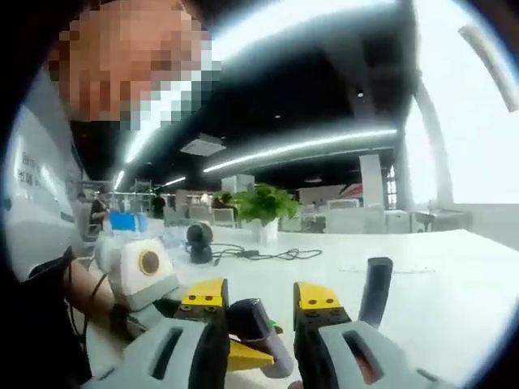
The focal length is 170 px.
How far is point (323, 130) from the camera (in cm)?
339.9
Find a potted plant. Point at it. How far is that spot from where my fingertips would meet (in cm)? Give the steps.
Where the fingertips would meet: at (281, 269), depth ≈ 12.8 cm
Potted plant: at (262, 206), depth ≈ 87.1 cm
Ahead = object depth - fingertip depth = 87.1 - 12.8 = 74.3 cm
Right of the fingertips ≈ -3.8 cm
Down from the fingertips ≈ -1.9 cm
Distance = sqrt(ahead^2 + right^2 + down^2) = sqrt(74.3^2 + (-3.8)^2 + (-1.9)^2) = 74.4 cm
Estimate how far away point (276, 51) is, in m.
1.493
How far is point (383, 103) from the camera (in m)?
2.185
